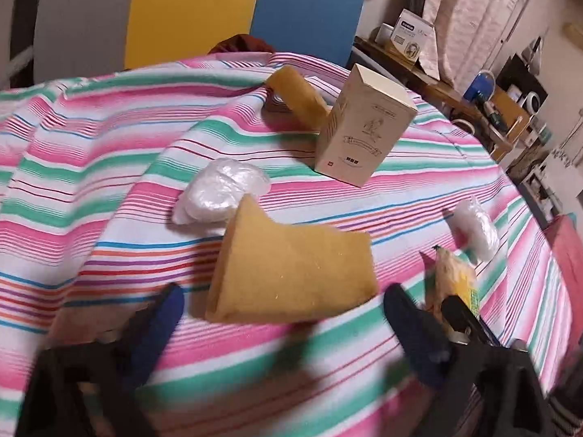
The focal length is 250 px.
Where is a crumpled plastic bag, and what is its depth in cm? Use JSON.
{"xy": [220, 194], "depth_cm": 13.4}
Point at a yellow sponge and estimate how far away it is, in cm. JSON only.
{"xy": [292, 272], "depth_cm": 10.3}
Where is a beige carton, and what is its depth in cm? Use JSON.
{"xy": [362, 133], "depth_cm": 18.5}
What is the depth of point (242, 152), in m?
0.210
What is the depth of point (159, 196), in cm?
14.4
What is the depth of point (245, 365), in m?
0.111
